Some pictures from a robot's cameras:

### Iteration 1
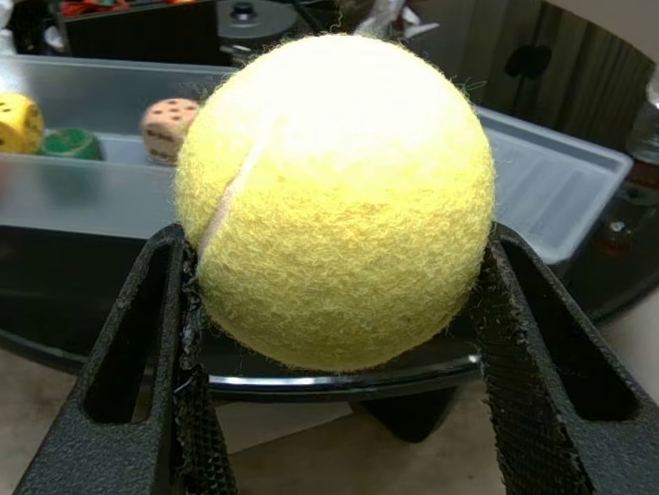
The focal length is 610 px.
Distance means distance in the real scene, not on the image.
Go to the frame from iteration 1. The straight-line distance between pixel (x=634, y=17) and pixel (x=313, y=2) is 72 centimetres.
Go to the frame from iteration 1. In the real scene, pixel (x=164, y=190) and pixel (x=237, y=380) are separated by 15 centimetres, point to point.

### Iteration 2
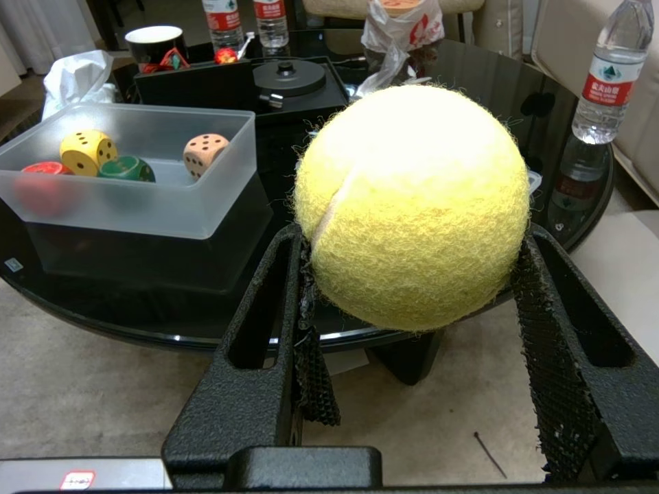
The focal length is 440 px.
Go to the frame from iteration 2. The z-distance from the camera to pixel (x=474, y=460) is 69 centimetres.
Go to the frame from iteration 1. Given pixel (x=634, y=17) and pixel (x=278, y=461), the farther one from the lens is pixel (x=634, y=17).
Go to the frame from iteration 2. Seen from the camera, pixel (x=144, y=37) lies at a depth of 74 centimetres.
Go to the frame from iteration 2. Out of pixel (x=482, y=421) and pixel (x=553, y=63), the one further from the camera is pixel (x=553, y=63).
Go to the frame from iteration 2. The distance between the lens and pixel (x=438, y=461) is 69 centimetres.
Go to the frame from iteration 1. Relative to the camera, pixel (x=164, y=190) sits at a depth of 44 centimetres.
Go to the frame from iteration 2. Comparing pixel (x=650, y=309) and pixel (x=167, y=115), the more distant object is pixel (x=650, y=309).
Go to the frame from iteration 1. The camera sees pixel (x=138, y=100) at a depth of 57 centimetres.
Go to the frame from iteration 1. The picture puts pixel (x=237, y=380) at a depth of 39 centimetres.
